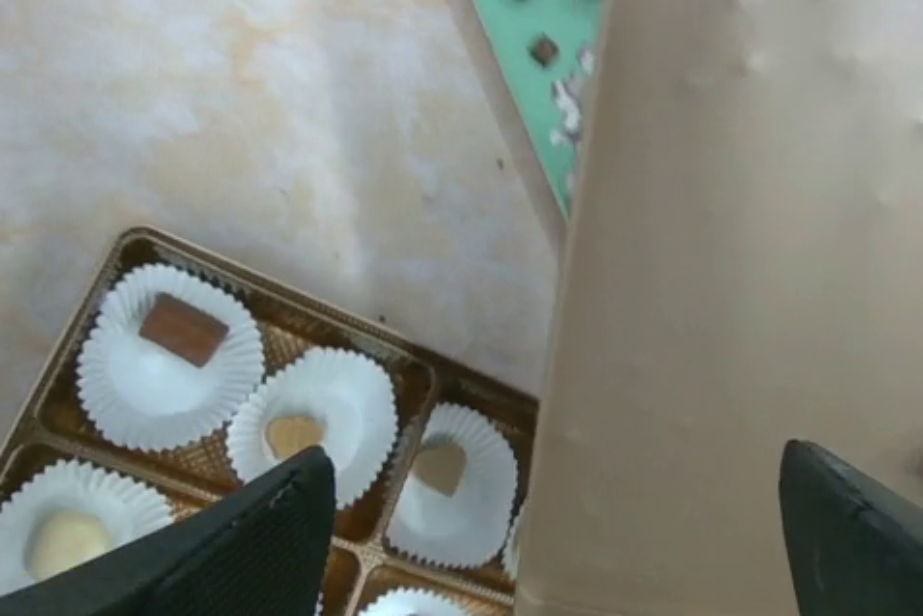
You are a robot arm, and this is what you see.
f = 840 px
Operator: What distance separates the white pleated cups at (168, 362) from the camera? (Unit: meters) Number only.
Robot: 0.393
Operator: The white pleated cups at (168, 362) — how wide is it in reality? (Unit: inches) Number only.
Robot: 2.8
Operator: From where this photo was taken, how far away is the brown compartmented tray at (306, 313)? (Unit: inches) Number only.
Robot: 15.9
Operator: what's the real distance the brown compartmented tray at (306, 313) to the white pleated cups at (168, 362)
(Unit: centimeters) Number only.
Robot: 6.7
